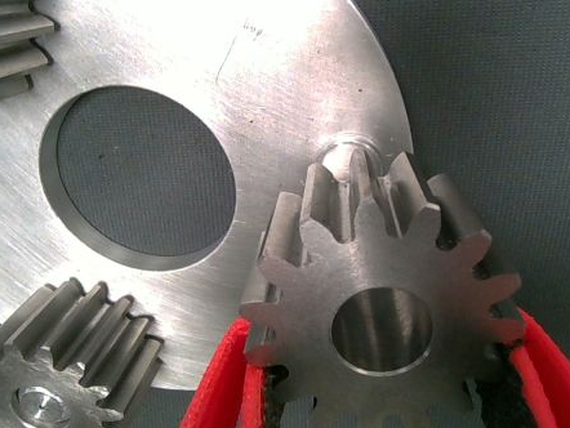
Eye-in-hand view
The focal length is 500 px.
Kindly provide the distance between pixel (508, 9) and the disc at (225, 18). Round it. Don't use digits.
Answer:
two inches
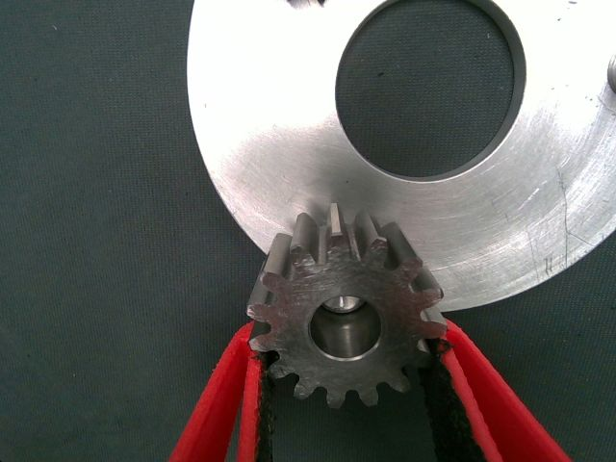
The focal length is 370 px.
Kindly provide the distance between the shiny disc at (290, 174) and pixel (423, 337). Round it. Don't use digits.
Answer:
two inches
